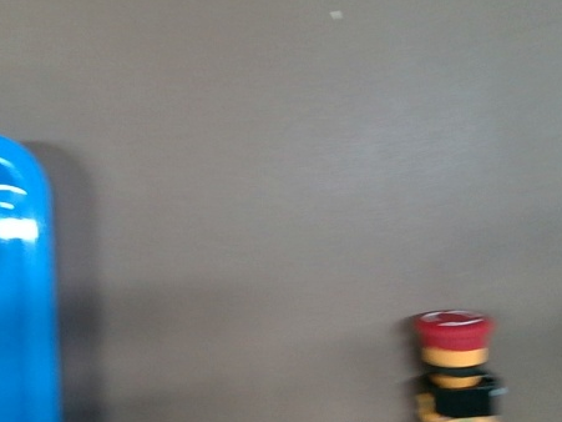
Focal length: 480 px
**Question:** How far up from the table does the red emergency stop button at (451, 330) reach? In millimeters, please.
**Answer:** 31mm

